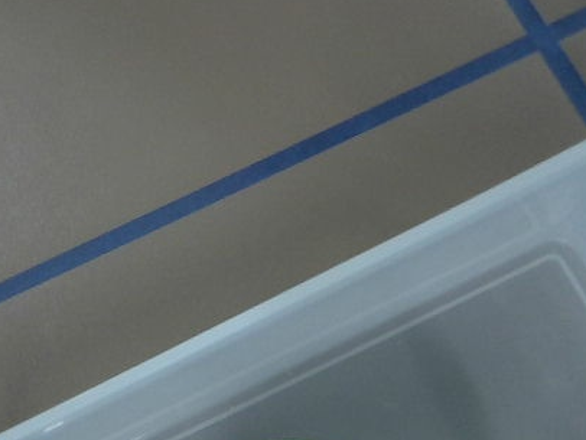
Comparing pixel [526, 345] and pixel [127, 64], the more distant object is pixel [127, 64].
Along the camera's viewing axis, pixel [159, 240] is 33.0 cm out.
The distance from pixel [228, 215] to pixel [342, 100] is 8.1 cm.
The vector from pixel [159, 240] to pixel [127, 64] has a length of 10.1 cm.
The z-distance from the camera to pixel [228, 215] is 32.7 cm.
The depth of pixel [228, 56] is 34.9 cm.
